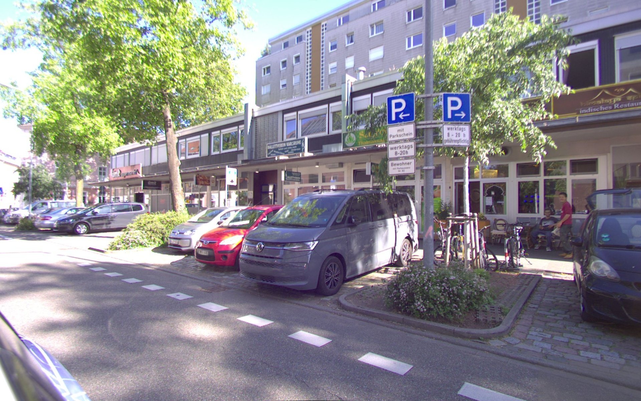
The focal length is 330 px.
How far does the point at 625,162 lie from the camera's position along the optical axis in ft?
34.2

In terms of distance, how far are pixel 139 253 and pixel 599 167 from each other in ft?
49.6

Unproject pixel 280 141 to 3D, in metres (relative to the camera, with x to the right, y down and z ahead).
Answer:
(-1.99, -3.22, 19.21)

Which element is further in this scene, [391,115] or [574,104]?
[574,104]

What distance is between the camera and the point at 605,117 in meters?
10.2

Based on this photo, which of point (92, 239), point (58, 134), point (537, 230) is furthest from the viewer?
point (58, 134)

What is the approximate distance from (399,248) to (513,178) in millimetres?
6725

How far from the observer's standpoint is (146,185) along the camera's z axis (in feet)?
88.1

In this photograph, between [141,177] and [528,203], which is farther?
[141,177]

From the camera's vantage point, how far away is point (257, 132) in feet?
67.7

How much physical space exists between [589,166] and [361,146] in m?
7.76

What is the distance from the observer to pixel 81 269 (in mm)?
8211

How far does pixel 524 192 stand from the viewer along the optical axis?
1167 cm

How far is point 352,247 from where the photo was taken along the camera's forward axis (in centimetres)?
617

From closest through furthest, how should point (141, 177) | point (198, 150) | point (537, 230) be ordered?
point (537, 230) → point (141, 177) → point (198, 150)

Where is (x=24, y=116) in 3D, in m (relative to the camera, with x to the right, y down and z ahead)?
(-17.28, -4.79, 19.81)

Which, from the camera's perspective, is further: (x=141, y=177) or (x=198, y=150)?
(x=198, y=150)

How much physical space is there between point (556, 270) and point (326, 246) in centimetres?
542

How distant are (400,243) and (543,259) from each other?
4.09 meters

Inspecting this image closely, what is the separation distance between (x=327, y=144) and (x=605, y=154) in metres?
10.8

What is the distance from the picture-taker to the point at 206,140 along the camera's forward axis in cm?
2437

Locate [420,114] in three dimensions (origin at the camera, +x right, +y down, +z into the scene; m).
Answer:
(1.57, -1.23, 4.96)

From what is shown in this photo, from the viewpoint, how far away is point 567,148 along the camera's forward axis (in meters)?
10.8
